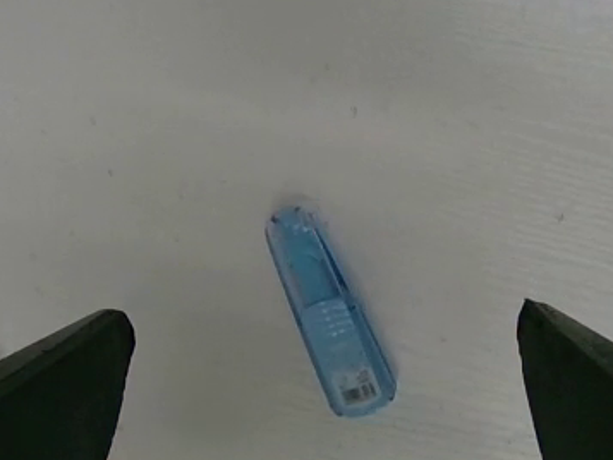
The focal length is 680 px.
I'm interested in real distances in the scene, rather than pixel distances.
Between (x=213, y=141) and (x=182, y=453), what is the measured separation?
5.40 inches

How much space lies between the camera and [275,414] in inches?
11.31

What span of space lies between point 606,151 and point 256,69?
13.4 cm

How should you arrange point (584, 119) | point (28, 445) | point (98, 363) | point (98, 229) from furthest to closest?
1. point (98, 229)
2. point (584, 119)
3. point (98, 363)
4. point (28, 445)

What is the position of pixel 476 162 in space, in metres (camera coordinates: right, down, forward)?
(0.064, -0.025, 0.251)

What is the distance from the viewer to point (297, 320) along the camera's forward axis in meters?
0.266

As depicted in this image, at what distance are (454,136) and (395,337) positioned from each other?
83 millimetres

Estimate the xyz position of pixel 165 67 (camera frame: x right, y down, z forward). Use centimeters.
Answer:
(-5.4, -6.3, 26.6)

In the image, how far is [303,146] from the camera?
0.860ft

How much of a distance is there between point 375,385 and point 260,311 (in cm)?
5.6

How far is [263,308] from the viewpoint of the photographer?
278mm

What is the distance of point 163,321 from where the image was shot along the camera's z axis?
28.8cm

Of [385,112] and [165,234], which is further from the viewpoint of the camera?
[165,234]

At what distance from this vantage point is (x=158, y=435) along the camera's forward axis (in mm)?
299

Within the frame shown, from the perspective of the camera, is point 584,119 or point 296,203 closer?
point 584,119

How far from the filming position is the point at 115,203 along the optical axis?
0.281 meters

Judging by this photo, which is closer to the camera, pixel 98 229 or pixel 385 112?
pixel 385 112

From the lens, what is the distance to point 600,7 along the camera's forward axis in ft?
0.763

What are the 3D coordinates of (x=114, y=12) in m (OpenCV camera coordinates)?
(-0.074, -0.084, 0.265)

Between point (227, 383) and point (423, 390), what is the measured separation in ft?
0.269

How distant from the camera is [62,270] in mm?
292

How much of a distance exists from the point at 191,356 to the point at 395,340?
0.086 m

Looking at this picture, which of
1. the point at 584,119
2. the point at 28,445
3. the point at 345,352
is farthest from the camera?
the point at 345,352
